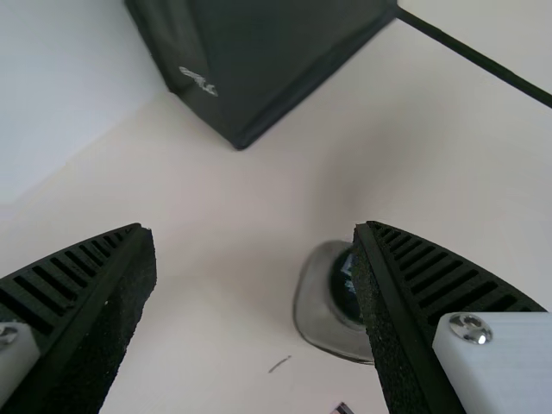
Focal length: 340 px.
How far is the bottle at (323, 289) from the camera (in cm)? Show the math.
True size ≈ 9.6 cm
Endpoints: (316, 247), (336, 355)
Apparent size = √((336 − 316)² + (355 − 247)²) = 110 px
Depth = focal length × true size / apparent size = 340 × 9.6 / 110 = 29.7 cm
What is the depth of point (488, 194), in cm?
33.3
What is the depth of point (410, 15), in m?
0.426
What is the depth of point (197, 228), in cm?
33.6
